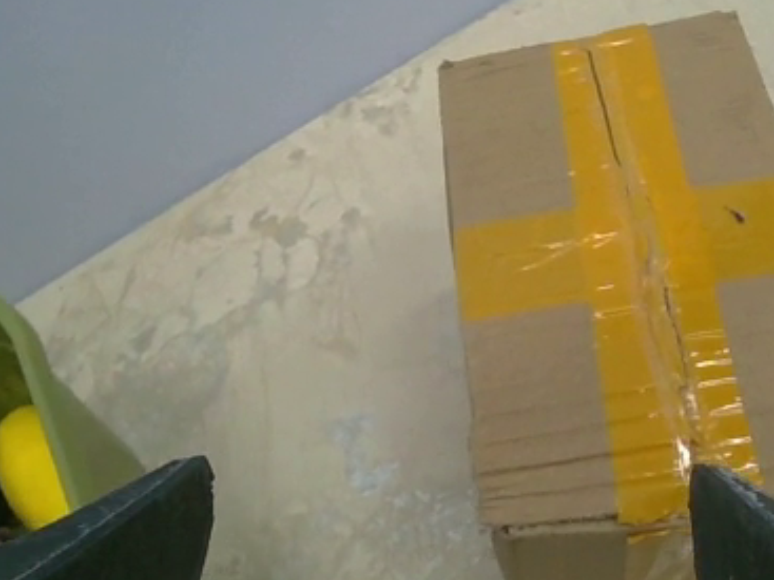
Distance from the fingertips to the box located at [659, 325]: 19.1 cm.
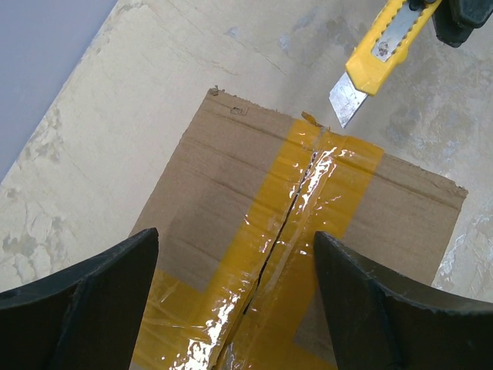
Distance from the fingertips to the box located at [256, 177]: 3.5 cm.
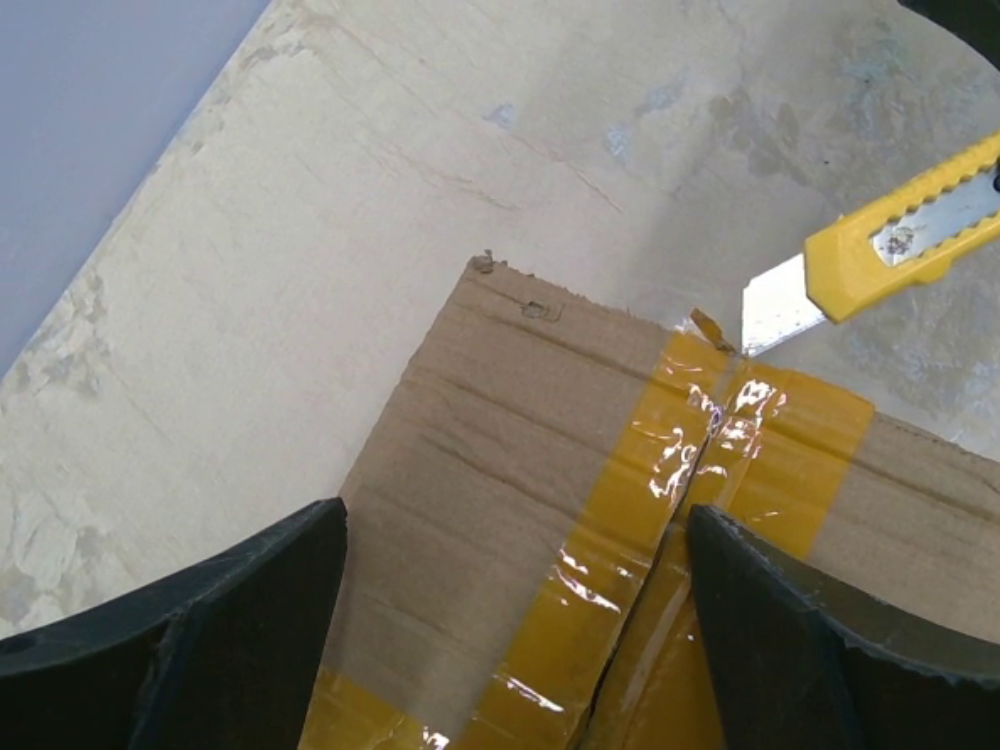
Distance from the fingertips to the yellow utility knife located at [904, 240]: 11.5 cm.
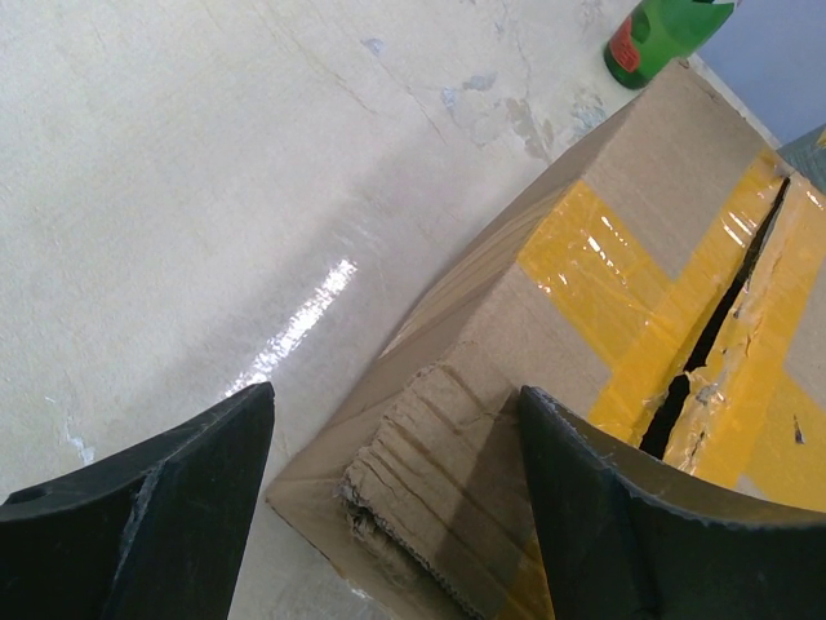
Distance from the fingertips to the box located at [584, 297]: 6.9 cm.
